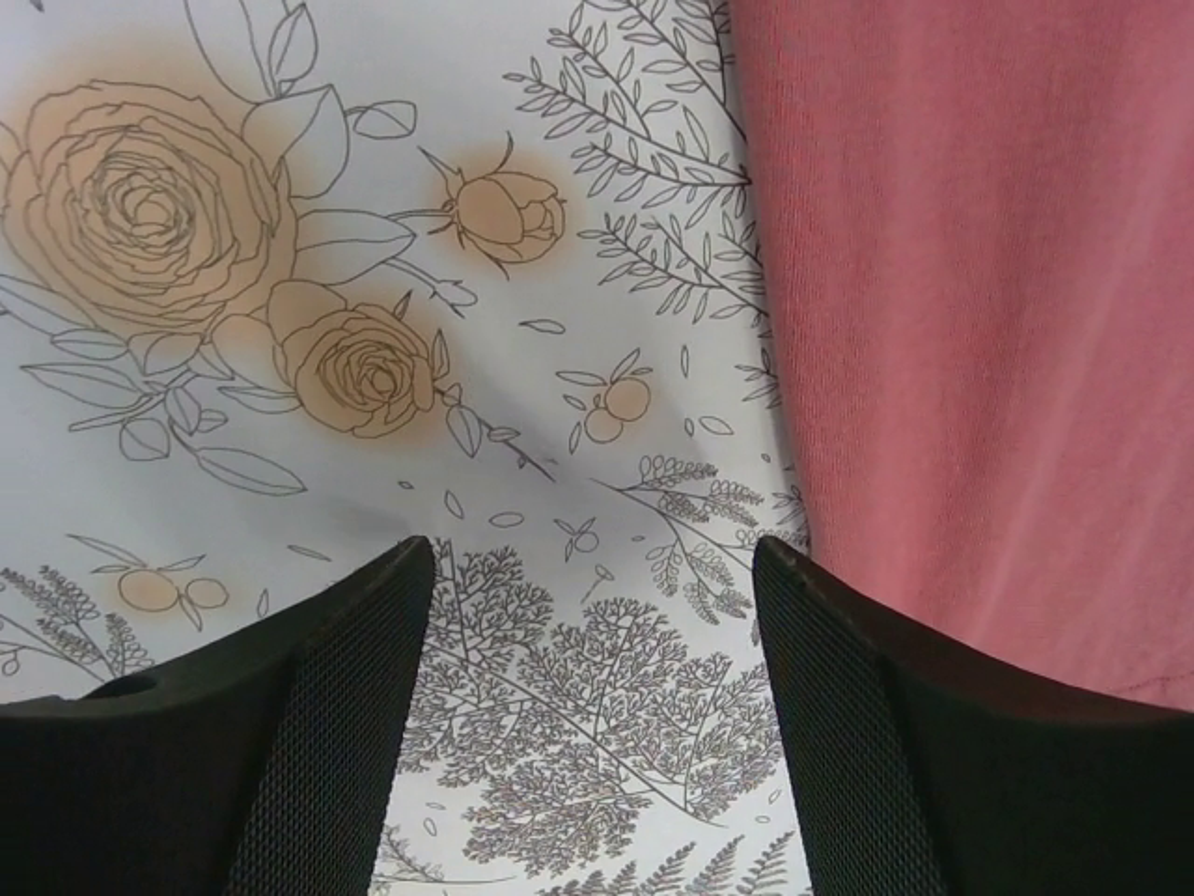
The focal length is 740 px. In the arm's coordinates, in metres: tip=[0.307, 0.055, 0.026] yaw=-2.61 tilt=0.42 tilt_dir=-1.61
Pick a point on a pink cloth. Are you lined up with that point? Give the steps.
Pink cloth: pixel (976, 167)
Where the gripper would land: (574, 507)
Error right in the picture ≈ 0.076 m
Error up in the picture ≈ 0.070 m
Picture right, in the arm's axes = (cos(yaw), sin(yaw)) = (cos(-2.61), sin(-2.61)) = (-0.862, -0.507)
Picture up, in the arm's axes = (-sin(yaw), cos(yaw)) = (0.507, -0.862)
Move = error right × picture right + error up × picture up = 0.076 × (-0.862, -0.507) + 0.070 × (0.507, -0.862) = (-0.030, -0.099) m
New position = tip + move = (0.307, 0.055) + (-0.030, -0.099) = (0.277, -0.044) m
Length of the move = √((-0.030)² + (-0.099)²) = 0.103 m
Lined up (within 0.02 m)? 0.103 ≥ 0.02, so no
